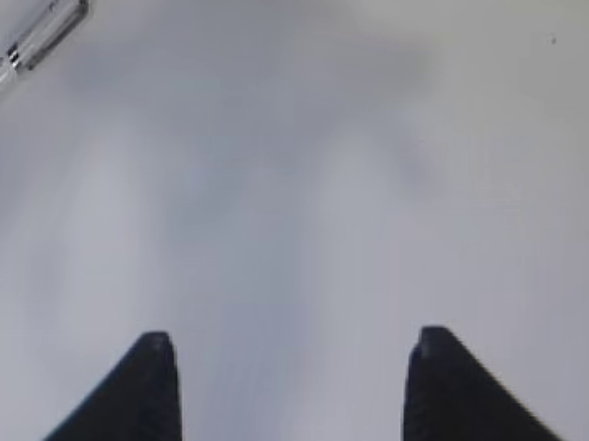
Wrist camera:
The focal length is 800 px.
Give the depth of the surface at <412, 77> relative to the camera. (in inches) Depth: 15.6 in.
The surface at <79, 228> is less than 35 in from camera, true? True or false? true
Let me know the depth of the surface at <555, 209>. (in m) Maybe 0.388 m.
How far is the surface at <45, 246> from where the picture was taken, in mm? Roughly 392 mm.
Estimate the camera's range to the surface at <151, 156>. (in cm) The camera is 39.5 cm from the surface at <151, 156>.
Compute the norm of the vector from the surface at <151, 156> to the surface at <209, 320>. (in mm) Straight line: 85 mm.
